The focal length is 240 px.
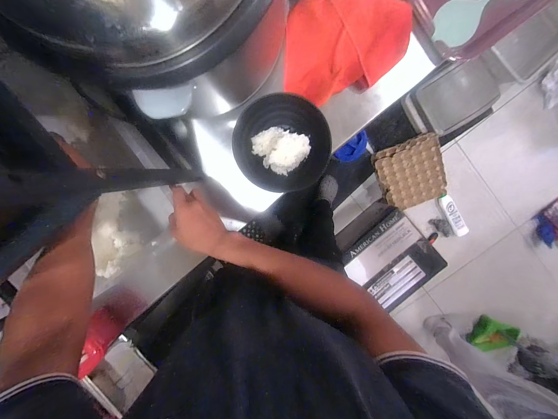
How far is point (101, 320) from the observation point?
0.522m

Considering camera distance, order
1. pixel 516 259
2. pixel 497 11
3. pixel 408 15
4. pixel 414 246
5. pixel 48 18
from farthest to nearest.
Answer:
pixel 516 259
pixel 414 246
pixel 497 11
pixel 408 15
pixel 48 18

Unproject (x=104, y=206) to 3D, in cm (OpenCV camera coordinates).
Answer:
(-37.5, -0.6, 51.5)

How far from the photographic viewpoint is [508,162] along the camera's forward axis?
1.294 m

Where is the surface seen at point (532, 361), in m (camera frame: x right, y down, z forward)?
(1.273, 0.764, 1.205)

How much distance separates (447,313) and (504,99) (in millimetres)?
1145

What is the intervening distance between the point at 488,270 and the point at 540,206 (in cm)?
42.0

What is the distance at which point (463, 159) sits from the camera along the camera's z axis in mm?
1316

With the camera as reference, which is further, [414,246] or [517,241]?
[517,241]

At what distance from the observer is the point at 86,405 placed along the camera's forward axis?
52.3cm

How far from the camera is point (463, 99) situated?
1.133 meters

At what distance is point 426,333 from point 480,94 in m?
1.273

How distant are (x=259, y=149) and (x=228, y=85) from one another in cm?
15.5

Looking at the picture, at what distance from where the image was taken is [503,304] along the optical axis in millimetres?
1402

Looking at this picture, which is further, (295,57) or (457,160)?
(457,160)

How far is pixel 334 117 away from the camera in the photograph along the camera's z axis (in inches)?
20.22

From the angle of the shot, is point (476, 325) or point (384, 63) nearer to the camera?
point (384, 63)

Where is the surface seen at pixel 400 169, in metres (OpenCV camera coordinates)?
(0.577, -0.189, 1.142)

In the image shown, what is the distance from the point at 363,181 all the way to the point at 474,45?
815 mm

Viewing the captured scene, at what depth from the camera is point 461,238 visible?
4.326 ft

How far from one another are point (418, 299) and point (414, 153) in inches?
32.43

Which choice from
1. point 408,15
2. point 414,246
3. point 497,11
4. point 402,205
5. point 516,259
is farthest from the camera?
point 516,259

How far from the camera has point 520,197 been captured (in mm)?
1247
